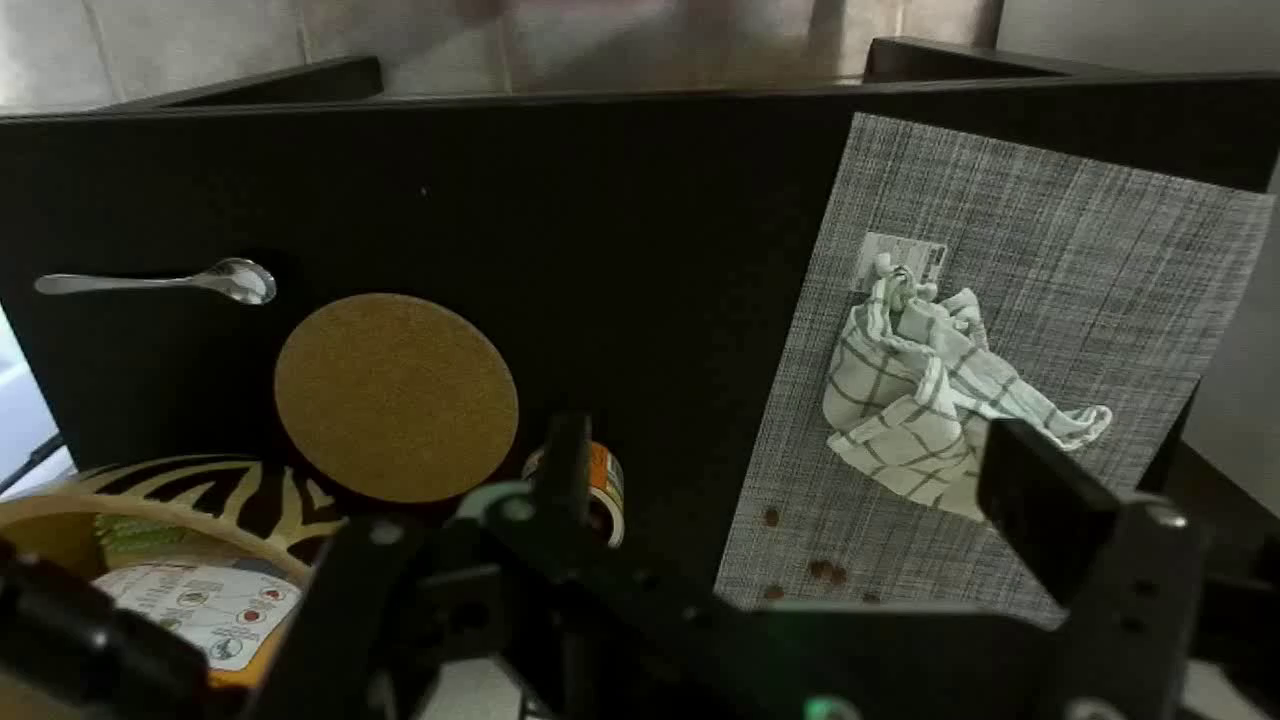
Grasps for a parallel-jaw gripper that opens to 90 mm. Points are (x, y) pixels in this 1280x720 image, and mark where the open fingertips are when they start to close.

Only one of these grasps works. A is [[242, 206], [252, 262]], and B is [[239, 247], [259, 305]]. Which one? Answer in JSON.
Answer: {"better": "B", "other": "finger_hits_object"}

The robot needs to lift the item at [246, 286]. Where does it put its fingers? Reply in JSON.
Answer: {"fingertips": [[235, 235], [246, 310]]}

